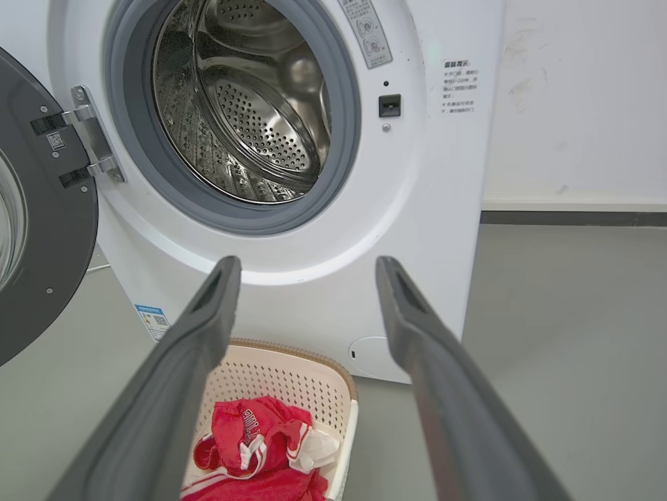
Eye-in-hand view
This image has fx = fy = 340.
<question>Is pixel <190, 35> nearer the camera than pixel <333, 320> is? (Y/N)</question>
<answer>N</answer>
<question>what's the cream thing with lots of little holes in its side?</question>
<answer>It's a plastic laundry basket.</answer>
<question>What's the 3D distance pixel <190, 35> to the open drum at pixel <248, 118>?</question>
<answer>204mm</answer>
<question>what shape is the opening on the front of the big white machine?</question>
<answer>round</answer>
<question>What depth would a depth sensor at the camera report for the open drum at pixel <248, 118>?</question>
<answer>788mm</answer>
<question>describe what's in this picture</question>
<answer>A gripper's two grey fingers point at an open white front-loading washing machine, with a basket of red clothes on the grey floor in front of it.</answer>
